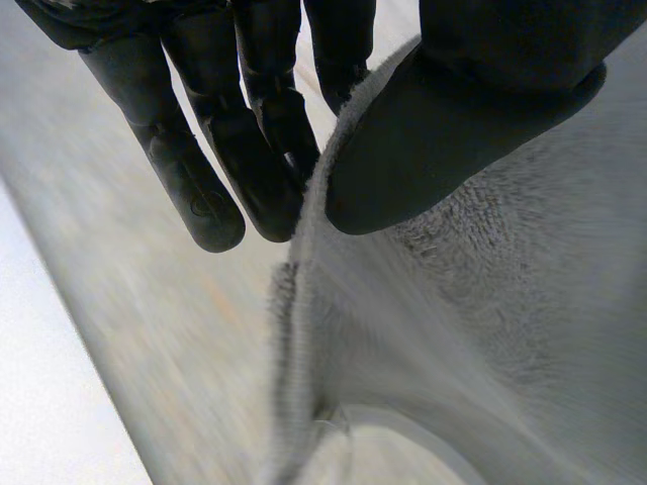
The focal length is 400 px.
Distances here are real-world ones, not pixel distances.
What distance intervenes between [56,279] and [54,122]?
322 mm

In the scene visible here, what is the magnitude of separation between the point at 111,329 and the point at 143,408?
0.452ft

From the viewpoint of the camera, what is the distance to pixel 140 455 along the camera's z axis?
58.2 cm

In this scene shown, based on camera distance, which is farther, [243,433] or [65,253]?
[65,253]

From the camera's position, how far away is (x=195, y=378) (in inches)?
23.41

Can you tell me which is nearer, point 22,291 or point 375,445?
point 375,445

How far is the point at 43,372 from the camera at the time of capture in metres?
0.611

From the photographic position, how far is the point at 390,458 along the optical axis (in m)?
0.521

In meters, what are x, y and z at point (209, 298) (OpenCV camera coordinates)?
(-0.180, 0.083, 0.623)

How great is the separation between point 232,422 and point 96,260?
14.32 inches

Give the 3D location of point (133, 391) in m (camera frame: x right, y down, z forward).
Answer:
(-0.294, 0.225, 0.607)

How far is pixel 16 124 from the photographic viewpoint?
792 mm

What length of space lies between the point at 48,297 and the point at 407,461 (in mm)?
629

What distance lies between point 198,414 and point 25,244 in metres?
0.448

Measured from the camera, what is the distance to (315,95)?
0.691 m

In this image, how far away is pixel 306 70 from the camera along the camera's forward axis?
0.711 m

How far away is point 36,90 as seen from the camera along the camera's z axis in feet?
2.648

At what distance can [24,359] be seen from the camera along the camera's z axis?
61.1 centimetres

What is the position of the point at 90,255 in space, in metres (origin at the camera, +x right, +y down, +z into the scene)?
(-0.405, 0.016, 0.683)

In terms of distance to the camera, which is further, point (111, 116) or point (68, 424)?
point (111, 116)

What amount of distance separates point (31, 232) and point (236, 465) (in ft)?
1.815
